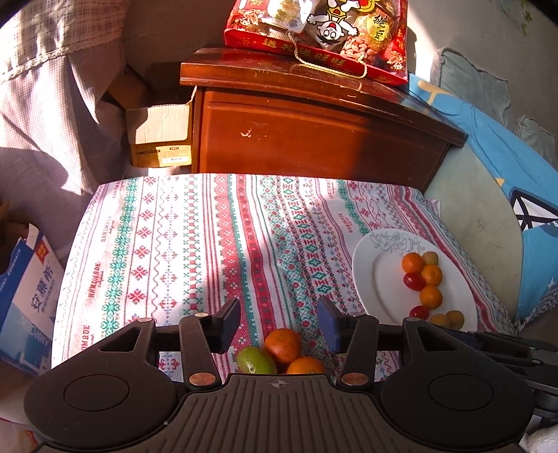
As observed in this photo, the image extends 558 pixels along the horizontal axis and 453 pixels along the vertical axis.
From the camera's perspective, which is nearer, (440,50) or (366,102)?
(366,102)

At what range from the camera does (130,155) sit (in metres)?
0.45

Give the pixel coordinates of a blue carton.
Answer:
(25, 300)

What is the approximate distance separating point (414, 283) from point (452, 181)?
10.81 inches

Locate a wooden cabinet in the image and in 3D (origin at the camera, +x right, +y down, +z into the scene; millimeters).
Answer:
(313,140), at (49, -147, 360)

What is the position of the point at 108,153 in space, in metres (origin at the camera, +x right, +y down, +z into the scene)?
(-0.326, -0.166, 0.397)

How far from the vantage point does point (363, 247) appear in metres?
0.31

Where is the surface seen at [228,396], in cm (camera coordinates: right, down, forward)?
(-1.2, 3.7, 5.4)

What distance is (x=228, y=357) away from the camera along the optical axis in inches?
8.02

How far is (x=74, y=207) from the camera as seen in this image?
37.9 centimetres

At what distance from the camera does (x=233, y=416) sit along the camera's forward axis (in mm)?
47

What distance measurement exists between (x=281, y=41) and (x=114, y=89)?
1.108 ft

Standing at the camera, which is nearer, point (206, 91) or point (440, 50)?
point (206, 91)

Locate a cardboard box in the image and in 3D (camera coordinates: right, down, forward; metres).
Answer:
(161, 135), at (-0.219, -0.194, 0.416)

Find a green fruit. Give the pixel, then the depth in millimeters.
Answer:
[256, 360], 186 millimeters

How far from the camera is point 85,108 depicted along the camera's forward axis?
0.963 feet

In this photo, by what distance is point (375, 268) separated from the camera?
30.3 centimetres

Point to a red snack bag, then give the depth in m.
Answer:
[321, 35], 0.383 m

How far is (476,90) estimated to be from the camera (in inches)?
19.43

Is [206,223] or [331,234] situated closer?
[206,223]

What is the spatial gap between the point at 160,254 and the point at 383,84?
0.58m

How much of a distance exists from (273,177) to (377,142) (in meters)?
0.18
